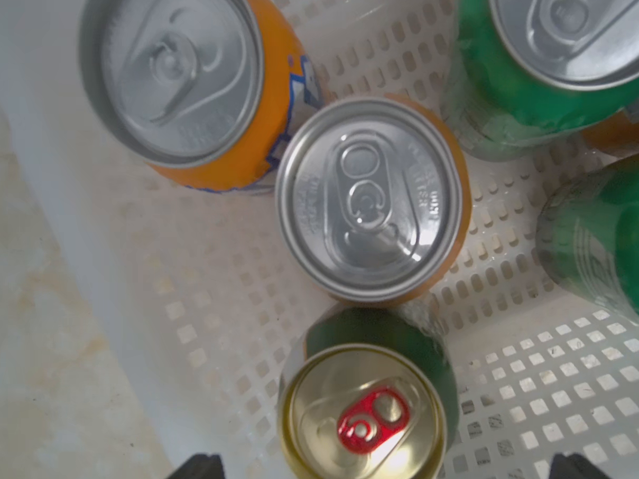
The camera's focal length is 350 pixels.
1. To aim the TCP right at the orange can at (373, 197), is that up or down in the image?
To face the orange can at (373, 197) head-on, the arm should shift in its camera frame up.
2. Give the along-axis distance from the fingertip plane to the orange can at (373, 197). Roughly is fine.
The orange can at (373, 197) lies ahead of the gripper tips, along the gripper axis, by 4 centimeters.
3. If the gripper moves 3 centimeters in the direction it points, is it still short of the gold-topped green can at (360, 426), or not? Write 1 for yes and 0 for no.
0
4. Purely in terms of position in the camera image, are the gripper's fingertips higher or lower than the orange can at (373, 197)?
In the camera image, the gripper's fingertips appear lower than the orange can at (373, 197).
